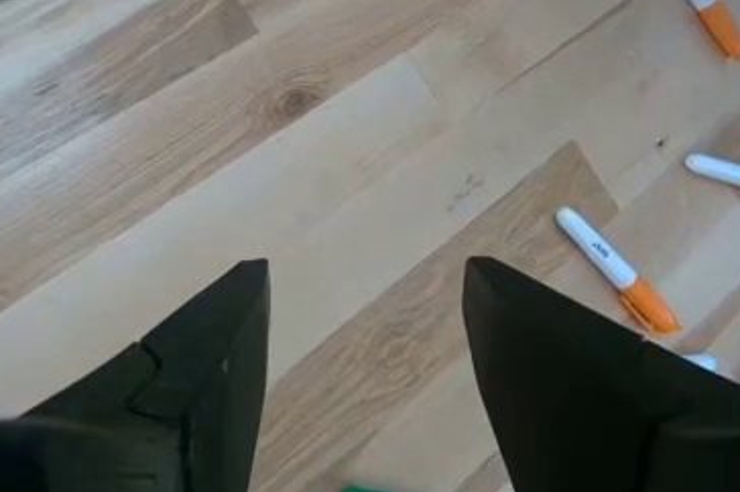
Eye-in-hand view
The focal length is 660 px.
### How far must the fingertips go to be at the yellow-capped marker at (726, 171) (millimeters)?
337 millimeters, roughly.

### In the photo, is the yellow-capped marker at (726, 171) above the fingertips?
Yes.

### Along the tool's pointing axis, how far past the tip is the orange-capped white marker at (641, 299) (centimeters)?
The orange-capped white marker at (641, 299) is 19.3 centimeters ahead.

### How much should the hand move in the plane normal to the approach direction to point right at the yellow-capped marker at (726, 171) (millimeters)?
In the gripper frame, pointing the fingers straight at the yellow-capped marker at (726, 171) calls for a shift of 219 millimeters to the right and 66 millimeters down.

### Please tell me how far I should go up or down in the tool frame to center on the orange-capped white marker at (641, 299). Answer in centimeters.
In the tool frame, the vertical correction needed to align with the orange-capped white marker at (641, 299) is 11.5 centimeters down.

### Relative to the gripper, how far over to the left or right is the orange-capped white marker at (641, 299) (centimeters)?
15.4 centimeters to the right, roughly.

